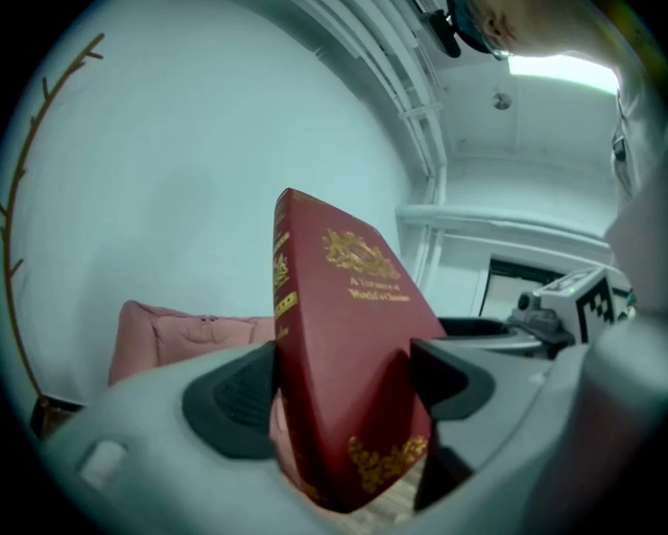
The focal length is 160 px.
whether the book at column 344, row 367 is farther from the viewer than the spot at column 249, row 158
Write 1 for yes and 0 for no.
0

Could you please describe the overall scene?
A wide-angle view shows a gripper with black fingertips holding a red book with gold ornamentation upright. Behind it are a pink upholstered seat, a pale wall and a thin brown branch-like stand on the left. Pipes and a bright ceiling light are visible above, a device with a black-and-white marker stands on the right, and part of a person appears at the upper right.

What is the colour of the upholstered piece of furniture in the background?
The upholstered piece of furniture is pink.

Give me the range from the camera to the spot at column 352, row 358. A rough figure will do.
7 cm

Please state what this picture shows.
The picture shows a robotic gripper holding a dark red hardcover book with gold decoration in a room with pale walls.

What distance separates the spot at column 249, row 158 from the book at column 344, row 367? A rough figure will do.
89 cm

